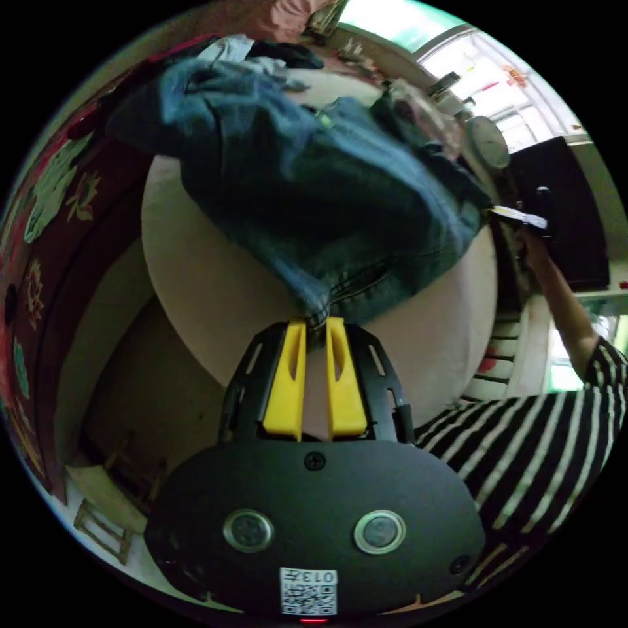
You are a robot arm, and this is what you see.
### Given 8cm, is the point at (211, 358) nearer the camera than that?
no

### Are the camera and the point at (403, 348) separated by more than 10cm?
yes

### Estimate depth: the point at (443, 334).
30.3cm

### What's the z-distance of the point at (169, 292) from the camera?
16.5cm

### How far from the point at (169, 292) is the point at (211, 358)?
8.9cm

### delta depth the point at (257, 294) vs the point at (248, 400)?
13.1cm

### Depth of the point at (235, 260) from the viewer?
19.0cm

### I want to know how far the point at (403, 348) is from the point at (443, 334).
11.7cm

